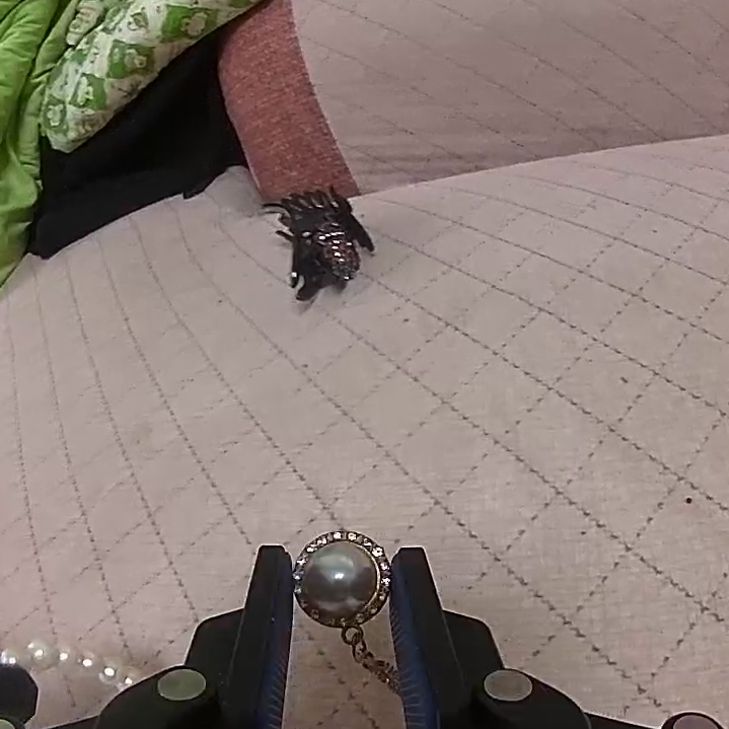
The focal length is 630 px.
From where the picture was taken, the large pearl at (336, 589) is about 0.121 m away.
For the large pearl at (336, 589), the width is 0.015 m.
